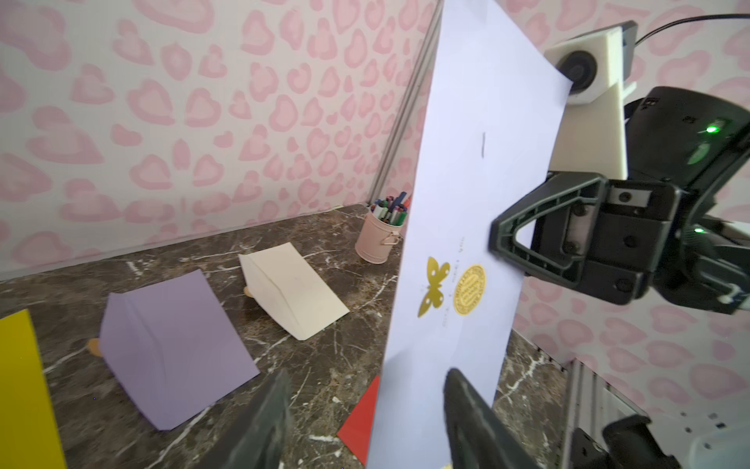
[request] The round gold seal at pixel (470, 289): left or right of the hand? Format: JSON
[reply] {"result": "right"}
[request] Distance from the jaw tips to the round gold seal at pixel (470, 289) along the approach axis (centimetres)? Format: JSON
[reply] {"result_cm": 4.6}
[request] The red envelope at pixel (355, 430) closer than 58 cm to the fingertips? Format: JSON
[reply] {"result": true}
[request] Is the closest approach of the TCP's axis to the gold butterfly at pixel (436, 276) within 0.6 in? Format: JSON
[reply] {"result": false}
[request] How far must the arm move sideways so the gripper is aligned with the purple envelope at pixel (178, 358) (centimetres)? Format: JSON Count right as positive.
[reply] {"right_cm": -26.0}
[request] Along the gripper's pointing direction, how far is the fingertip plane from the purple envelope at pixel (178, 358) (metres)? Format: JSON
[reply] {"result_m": 0.188}
